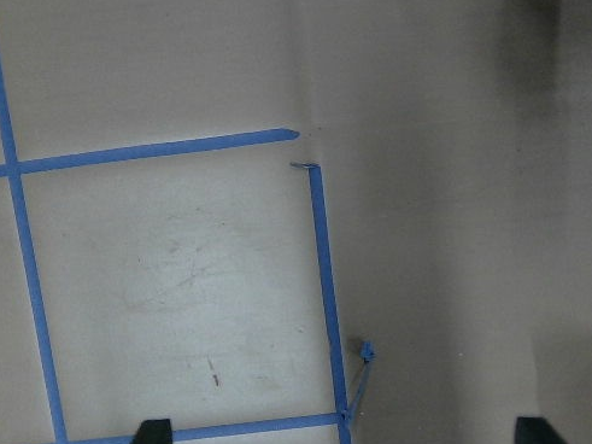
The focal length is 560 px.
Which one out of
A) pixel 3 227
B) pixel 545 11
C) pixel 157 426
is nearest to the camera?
pixel 157 426

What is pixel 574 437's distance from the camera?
0.460m

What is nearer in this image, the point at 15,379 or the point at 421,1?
the point at 421,1

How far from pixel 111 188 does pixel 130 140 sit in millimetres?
42

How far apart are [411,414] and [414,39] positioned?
0.303 meters

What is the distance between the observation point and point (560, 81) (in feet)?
1.415

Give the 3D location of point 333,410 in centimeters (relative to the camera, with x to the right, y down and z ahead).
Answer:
(3.1, 15.8, 46.5)

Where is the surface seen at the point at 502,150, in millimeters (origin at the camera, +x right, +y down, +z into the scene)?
(162, -56, 438)

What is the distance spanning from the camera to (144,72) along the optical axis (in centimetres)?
44.1

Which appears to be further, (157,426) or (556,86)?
(556,86)

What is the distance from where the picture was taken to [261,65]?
1.435ft

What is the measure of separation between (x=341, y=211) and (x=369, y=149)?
5.4 centimetres

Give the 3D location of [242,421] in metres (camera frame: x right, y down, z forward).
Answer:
(-0.045, 0.168, 0.468)

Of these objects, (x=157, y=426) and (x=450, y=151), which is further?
(x=450, y=151)

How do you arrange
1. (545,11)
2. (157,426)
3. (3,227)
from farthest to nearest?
(3,227) → (545,11) → (157,426)

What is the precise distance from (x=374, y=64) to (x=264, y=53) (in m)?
0.086

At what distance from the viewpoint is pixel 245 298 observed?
1.500ft

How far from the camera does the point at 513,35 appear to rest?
42.9 cm

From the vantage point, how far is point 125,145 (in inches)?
17.60

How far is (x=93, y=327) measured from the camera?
0.464 m

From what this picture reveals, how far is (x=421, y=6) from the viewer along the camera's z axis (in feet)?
1.407

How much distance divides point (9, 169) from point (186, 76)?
161mm

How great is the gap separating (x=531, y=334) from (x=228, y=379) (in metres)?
0.251
